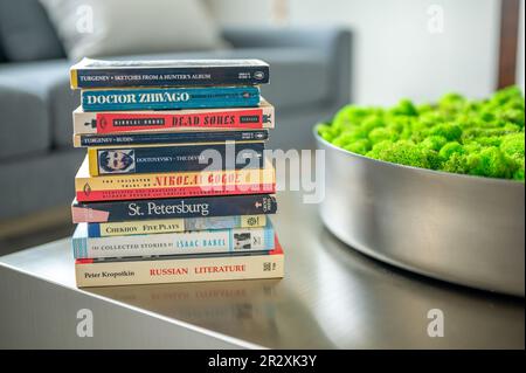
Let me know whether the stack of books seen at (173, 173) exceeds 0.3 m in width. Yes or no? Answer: No
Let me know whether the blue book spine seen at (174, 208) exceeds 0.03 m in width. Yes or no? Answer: No
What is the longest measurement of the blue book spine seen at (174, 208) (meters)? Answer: 0.207 m
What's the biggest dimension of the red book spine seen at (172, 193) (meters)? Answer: 0.201 m
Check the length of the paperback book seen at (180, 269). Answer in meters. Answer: 0.212 m
